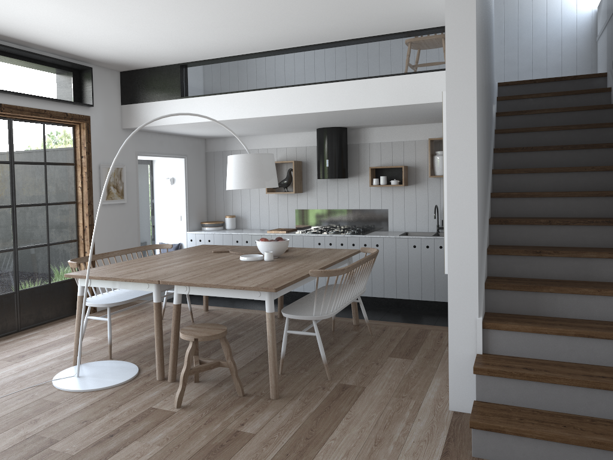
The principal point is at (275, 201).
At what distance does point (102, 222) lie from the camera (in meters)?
6.20

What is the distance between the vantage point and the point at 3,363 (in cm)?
439

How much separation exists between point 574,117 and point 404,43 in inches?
66.8

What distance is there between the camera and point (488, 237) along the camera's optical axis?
150 inches

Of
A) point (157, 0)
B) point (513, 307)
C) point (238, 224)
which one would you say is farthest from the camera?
point (238, 224)

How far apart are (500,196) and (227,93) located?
3097 mm

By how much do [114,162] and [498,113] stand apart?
11.8 ft

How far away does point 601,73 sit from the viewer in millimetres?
5222

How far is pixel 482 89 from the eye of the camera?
11.8 ft

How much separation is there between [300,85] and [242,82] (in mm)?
734

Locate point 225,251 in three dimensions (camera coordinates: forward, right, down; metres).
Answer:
(5.32, -0.51, 0.50)

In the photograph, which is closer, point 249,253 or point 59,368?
point 59,368

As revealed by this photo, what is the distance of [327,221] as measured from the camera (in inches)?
293

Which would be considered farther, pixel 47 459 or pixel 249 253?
pixel 249 253

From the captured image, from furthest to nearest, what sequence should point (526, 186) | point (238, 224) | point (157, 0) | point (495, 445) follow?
point (238, 224) > point (526, 186) > point (157, 0) > point (495, 445)

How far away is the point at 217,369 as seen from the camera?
4118 mm

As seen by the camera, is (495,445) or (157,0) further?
(157,0)

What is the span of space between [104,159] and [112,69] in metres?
1.10

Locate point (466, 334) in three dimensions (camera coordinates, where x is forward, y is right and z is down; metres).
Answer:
(3.22, 1.16, 0.81)

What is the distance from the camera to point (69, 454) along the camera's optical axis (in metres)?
2.86

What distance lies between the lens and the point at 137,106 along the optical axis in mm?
6390

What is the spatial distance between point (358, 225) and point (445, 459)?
466cm

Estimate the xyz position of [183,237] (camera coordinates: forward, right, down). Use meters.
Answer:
(7.81, -1.36, 0.53)
